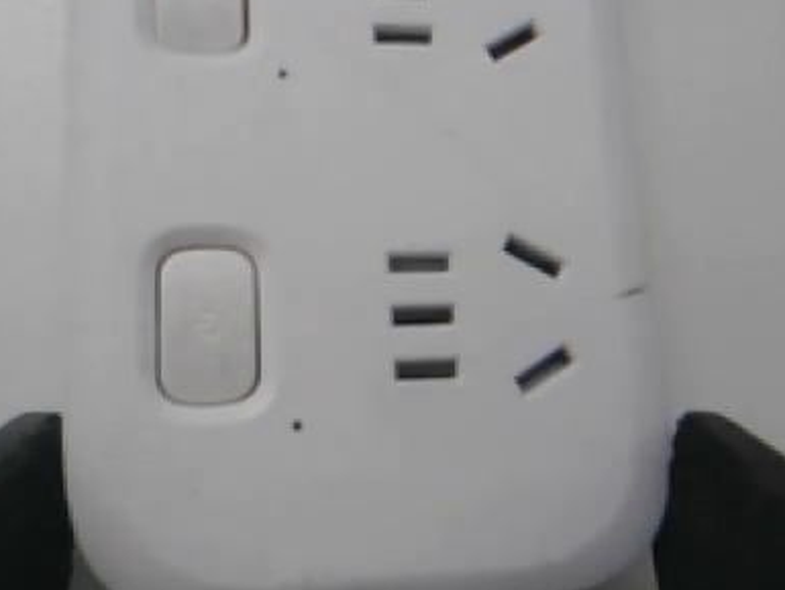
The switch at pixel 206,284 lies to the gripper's left.
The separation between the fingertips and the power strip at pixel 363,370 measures 0.8 in.
